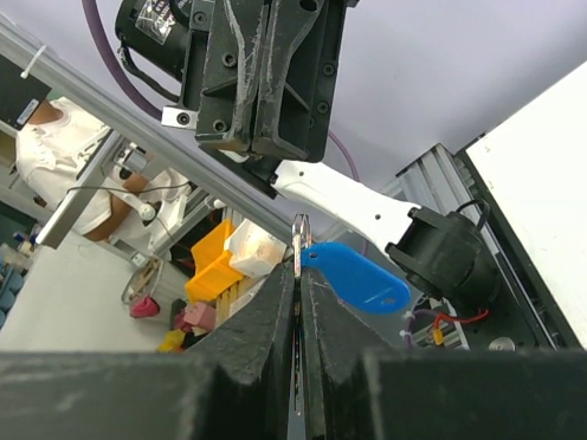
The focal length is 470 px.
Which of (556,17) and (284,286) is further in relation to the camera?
(556,17)

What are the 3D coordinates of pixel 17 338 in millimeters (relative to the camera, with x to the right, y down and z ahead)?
(-1247, 537, 2121)

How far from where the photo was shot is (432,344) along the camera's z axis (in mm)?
570

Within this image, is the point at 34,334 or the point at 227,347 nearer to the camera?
the point at 227,347

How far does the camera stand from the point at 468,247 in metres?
0.475

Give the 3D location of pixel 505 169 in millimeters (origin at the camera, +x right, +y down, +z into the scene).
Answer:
(293, -69, 632)

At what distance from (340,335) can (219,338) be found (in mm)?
23

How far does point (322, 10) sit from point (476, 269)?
1.250 feet

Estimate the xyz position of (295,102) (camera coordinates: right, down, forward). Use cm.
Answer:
(0.1, -5.3, 20.8)

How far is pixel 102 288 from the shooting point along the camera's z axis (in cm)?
261.8

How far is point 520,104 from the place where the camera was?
0.728m

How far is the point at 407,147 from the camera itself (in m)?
0.776

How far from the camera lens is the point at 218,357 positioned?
7.7 cm

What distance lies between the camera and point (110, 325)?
2.497 metres

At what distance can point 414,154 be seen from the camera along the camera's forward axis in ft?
2.578

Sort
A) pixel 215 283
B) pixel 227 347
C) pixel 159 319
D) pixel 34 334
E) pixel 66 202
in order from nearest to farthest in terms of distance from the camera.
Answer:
1. pixel 227 347
2. pixel 66 202
3. pixel 215 283
4. pixel 34 334
5. pixel 159 319

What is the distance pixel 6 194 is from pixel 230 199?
239.4 cm

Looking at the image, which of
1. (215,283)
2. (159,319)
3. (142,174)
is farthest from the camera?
(159,319)

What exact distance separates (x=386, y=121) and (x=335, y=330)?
69.1cm

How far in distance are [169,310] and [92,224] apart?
55.37 inches

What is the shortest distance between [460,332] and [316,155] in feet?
1.344

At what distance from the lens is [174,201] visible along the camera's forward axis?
4.714ft

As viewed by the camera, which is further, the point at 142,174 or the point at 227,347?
the point at 142,174
